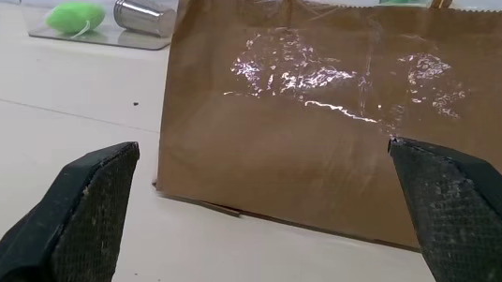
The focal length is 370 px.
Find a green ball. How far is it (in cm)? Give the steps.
Pixel: (72, 16)
Opposite edges: (46, 17), (103, 17)
Apparent size = 103 - 46 = 57 px
Physical size ~ 9.3 cm
Distance = focal length * physical size / apparent size = 370 * 9.3 / 57 = 60.4 cm
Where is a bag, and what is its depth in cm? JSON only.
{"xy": [290, 91], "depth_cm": 22.9}
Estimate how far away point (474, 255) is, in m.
0.069
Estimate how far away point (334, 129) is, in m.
0.219
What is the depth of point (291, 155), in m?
0.222
